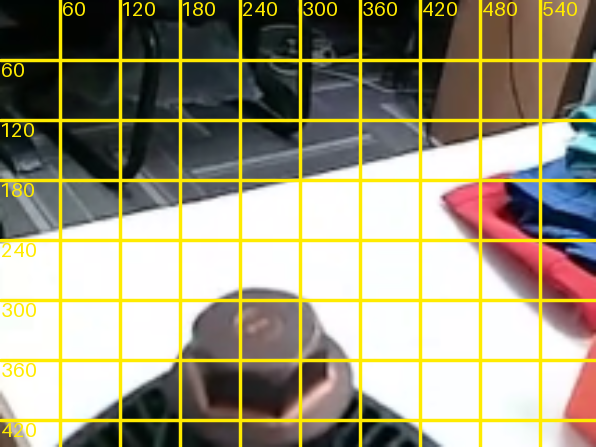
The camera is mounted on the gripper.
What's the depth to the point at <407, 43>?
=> About 8.9 feet.
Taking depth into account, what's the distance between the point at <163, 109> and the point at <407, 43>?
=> About 2.6 feet.
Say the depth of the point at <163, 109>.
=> About 7.6 feet.
